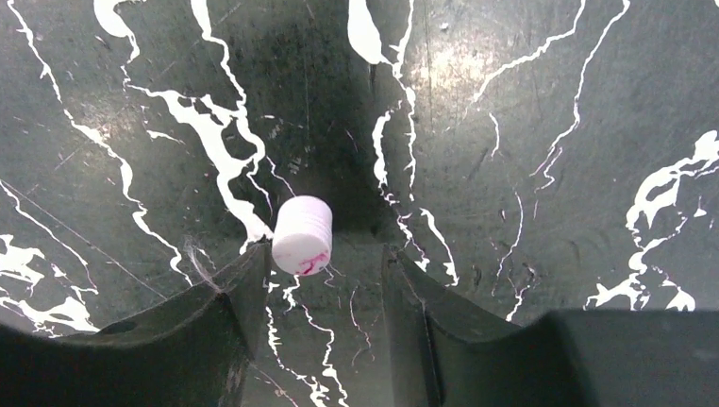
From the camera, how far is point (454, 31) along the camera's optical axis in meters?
0.118

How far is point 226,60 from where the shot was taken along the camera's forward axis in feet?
0.388

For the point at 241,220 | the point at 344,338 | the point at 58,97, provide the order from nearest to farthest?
1. the point at 58,97
2. the point at 241,220
3. the point at 344,338

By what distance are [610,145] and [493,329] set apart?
0.331 ft

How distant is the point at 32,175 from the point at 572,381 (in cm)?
16.6

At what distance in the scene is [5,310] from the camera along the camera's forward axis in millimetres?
171

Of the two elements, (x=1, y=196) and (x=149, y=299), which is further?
(x=149, y=299)

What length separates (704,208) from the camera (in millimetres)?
161

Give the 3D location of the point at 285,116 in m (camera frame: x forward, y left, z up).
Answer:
(0.129, 0.024, 0.027)

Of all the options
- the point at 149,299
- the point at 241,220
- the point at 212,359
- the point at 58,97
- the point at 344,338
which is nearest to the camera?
the point at 212,359

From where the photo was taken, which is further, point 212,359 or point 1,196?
point 1,196

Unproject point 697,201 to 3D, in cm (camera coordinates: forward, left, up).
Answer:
(15.9, -12.9, 0.1)

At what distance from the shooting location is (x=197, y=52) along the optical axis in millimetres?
116

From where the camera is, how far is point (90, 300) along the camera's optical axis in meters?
0.170

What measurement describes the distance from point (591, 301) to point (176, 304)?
0.178 meters

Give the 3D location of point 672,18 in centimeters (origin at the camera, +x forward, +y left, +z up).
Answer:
(12.0, -9.0, 5.3)

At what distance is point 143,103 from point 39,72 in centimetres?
3.0

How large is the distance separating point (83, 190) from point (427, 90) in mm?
123

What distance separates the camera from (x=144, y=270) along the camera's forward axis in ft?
0.533

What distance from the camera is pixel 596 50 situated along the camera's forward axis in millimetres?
123

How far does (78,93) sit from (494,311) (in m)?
0.182

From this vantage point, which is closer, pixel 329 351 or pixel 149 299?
pixel 149 299

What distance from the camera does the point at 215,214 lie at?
149 millimetres
